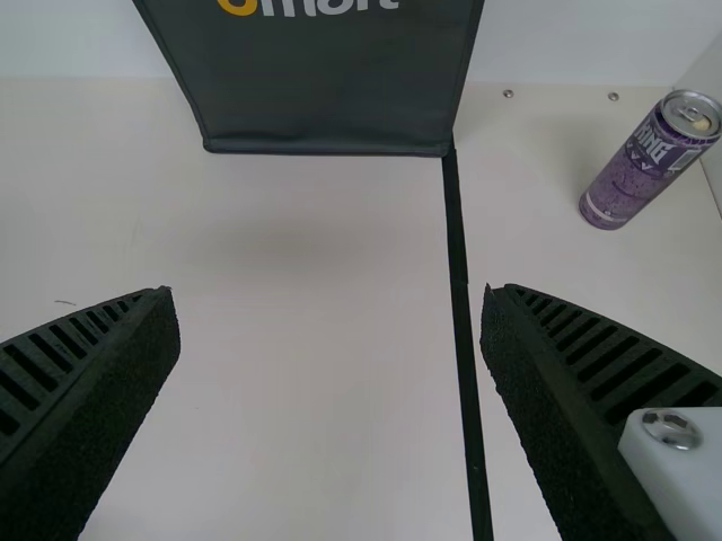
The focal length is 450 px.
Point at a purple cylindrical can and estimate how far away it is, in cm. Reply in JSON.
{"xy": [680, 129], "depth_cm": 36.7}
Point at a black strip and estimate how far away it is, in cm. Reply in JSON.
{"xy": [449, 174], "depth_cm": 53.1}
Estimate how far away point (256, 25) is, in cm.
39.3
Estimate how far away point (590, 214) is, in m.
0.491
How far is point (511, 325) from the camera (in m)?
0.095
